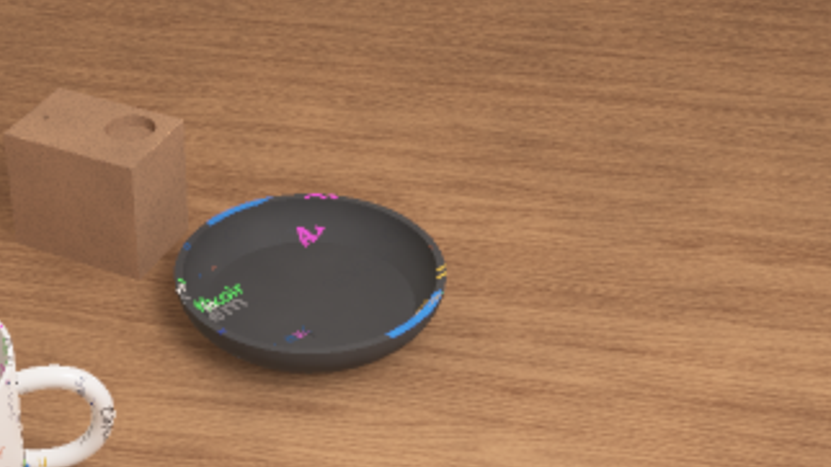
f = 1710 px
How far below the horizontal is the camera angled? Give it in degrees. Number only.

35

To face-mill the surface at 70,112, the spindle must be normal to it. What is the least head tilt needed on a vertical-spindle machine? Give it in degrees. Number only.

0

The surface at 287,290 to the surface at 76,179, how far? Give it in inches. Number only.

5

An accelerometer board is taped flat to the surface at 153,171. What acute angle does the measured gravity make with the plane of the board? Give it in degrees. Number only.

1

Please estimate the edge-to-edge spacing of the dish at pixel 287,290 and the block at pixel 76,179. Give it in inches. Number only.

1

